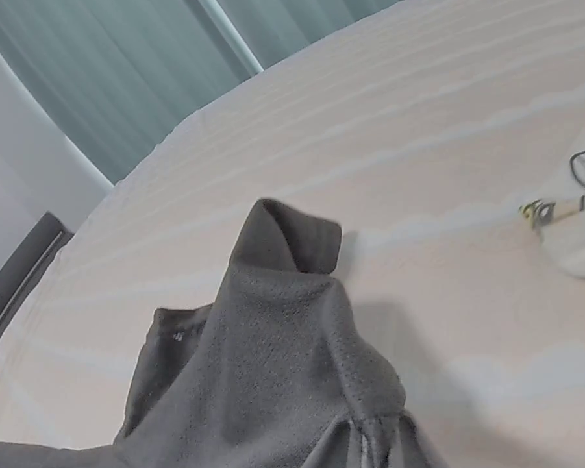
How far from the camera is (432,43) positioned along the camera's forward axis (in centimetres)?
34.7

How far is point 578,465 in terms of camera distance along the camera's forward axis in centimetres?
5.6

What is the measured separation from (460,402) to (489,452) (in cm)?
1.8

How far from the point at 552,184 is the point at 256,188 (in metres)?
0.250

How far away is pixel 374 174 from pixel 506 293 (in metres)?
0.124

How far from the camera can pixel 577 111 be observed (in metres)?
0.135

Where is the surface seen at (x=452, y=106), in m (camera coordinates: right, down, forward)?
(0.111, -0.093, 0.214)

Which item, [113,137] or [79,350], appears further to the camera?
[113,137]

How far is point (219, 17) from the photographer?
1.283 meters

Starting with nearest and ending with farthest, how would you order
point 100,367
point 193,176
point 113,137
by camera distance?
point 100,367 → point 193,176 → point 113,137

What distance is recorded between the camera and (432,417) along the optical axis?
0.303 feet

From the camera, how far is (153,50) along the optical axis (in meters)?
1.493

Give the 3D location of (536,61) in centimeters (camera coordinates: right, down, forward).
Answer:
(17.5, -13.2, 19.1)

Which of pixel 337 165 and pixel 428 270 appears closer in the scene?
pixel 428 270

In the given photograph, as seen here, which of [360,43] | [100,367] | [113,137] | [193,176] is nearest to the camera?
[100,367]

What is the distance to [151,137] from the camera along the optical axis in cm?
194.4

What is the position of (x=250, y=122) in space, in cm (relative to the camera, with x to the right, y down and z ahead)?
(-7.2, -18.2, 54.7)

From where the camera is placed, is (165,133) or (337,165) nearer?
(337,165)

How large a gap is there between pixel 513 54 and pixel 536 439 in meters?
0.280

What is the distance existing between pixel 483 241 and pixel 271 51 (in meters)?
1.454

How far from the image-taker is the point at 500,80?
0.202 metres

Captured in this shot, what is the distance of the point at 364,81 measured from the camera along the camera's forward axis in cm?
37.1

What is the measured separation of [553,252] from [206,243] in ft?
0.856
